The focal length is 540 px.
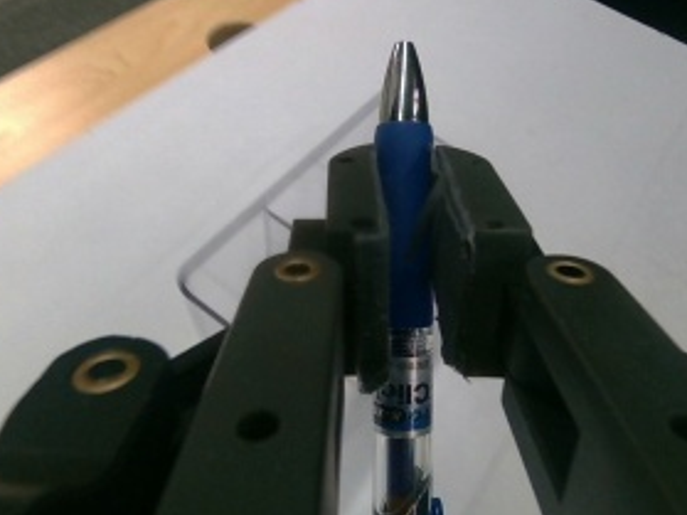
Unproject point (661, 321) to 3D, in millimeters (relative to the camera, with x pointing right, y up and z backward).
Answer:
(180, -36, -294)

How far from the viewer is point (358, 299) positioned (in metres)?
0.09

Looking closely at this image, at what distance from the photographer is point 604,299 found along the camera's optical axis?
0.237 ft

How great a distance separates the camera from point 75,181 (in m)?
0.31

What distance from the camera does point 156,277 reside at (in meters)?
0.28

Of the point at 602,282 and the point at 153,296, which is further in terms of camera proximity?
the point at 153,296

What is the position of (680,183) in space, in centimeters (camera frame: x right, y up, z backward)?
(23.2, 5.1, -35.3)

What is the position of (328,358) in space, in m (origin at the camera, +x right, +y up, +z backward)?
(-0.002, -0.012, -0.064)

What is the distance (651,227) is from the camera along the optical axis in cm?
33.0

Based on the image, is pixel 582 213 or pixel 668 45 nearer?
pixel 582 213

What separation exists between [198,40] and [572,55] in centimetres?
29.6

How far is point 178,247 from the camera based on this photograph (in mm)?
295

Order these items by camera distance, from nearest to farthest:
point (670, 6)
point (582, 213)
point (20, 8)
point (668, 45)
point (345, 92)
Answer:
point (582, 213)
point (345, 92)
point (668, 45)
point (670, 6)
point (20, 8)

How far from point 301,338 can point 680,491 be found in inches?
1.65

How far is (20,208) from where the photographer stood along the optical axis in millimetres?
299

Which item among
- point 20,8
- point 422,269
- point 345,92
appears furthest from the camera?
point 20,8

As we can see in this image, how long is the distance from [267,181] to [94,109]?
14.0cm

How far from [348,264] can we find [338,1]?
39.4cm

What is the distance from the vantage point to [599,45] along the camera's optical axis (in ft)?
1.40

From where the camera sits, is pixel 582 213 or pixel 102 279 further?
pixel 582 213

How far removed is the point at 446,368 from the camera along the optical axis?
0.27 metres

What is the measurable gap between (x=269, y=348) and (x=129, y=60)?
0.39 meters

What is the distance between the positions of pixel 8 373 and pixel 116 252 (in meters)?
0.07
